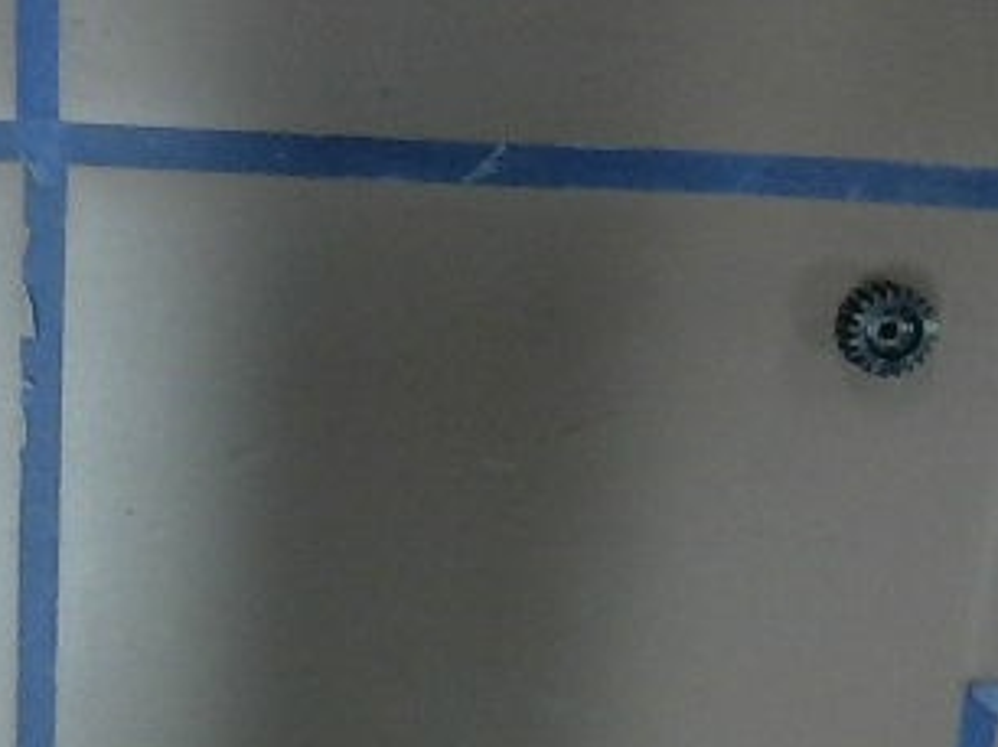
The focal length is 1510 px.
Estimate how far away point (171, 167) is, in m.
0.35
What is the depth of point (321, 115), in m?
0.35
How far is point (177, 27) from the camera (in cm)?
34.6
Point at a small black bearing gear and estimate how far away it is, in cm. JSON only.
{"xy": [888, 331], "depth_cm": 35.9}
